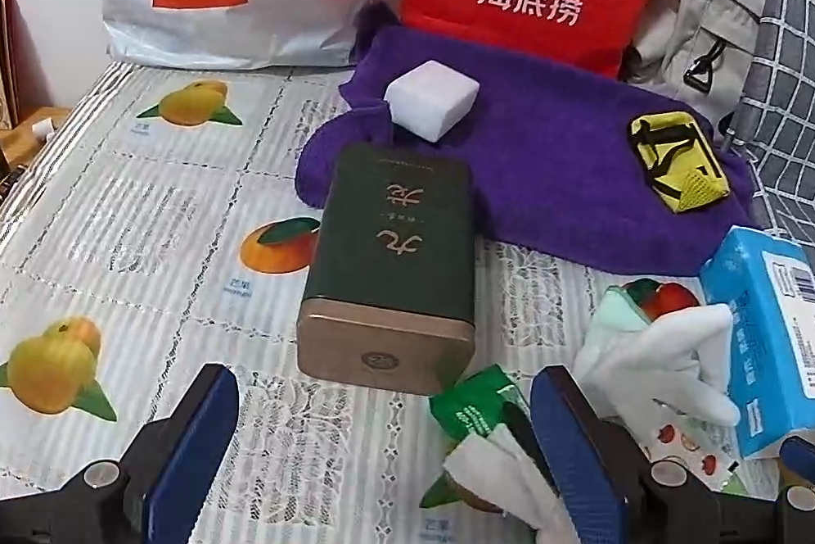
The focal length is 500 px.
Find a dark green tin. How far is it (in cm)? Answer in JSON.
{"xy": [393, 264], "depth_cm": 23.3}
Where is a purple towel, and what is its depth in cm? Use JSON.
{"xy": [516, 165], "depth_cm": 38.5}
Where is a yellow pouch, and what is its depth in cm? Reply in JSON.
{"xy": [680, 161], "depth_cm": 39.6}
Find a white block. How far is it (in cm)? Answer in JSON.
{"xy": [432, 100], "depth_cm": 35.8}
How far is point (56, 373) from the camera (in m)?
0.230
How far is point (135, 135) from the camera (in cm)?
35.5
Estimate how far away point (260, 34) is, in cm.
37.9
